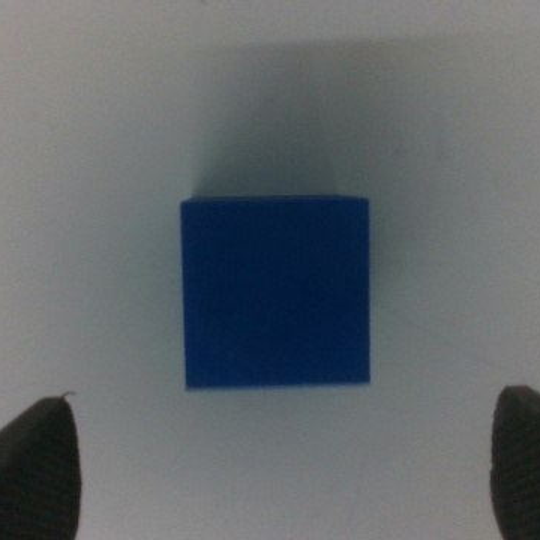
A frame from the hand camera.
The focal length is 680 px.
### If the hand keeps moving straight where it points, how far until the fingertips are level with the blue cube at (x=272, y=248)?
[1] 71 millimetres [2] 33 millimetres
[1] 71 millimetres

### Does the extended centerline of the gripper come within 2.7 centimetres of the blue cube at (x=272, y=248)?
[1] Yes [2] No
[1] Yes

